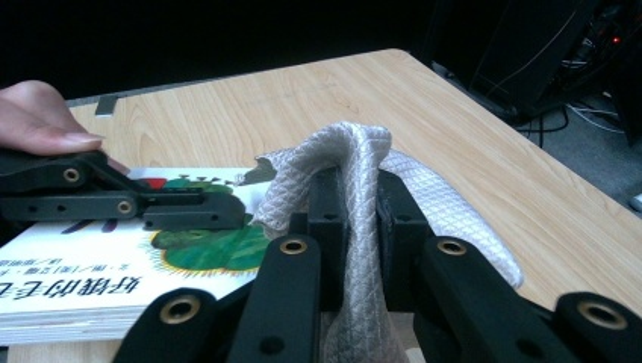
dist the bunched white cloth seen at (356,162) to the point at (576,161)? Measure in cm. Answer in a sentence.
I get 167.6 centimeters.
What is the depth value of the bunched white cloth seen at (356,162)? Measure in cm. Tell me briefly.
Approximately 9.4 centimeters.
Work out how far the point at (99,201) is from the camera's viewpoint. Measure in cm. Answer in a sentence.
It's 13.3 centimeters away.
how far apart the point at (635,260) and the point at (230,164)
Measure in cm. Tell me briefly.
approx 44.1 centimeters
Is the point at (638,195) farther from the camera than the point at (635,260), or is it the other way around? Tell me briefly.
the point at (638,195)
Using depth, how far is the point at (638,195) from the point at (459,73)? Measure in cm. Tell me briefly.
Straight line: 81.3 centimeters.
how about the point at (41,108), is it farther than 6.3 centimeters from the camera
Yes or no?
Yes
